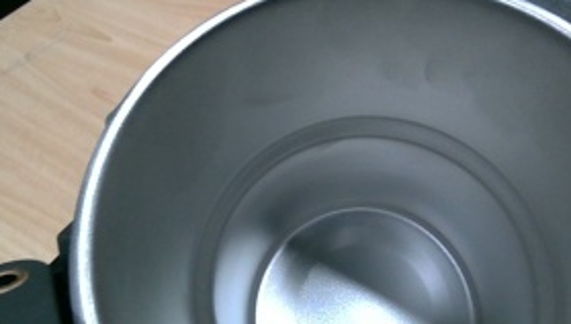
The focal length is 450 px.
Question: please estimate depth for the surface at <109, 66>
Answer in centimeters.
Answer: 39.7 cm

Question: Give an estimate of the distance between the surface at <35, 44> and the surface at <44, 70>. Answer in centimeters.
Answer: 4.4 cm

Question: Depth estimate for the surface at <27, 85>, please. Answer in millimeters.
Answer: 395 mm

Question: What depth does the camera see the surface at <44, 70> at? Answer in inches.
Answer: 16.0 in

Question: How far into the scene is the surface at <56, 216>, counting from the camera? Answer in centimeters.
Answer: 31.1 cm

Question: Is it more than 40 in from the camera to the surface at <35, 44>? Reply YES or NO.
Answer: NO

